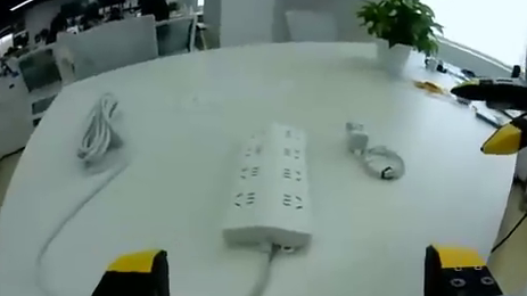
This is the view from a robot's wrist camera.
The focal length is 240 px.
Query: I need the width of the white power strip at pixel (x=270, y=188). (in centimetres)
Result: 8.8 cm or so.
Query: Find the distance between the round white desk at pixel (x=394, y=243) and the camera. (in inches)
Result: The round white desk at pixel (x=394, y=243) sits about 9.5 in away.
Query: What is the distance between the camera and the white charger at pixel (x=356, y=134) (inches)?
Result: I'd say 14.8 in.
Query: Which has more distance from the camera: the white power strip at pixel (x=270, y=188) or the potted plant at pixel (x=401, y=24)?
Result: The potted plant.
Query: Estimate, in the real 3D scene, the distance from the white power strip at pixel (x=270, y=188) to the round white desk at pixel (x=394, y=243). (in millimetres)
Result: roughly 158 mm
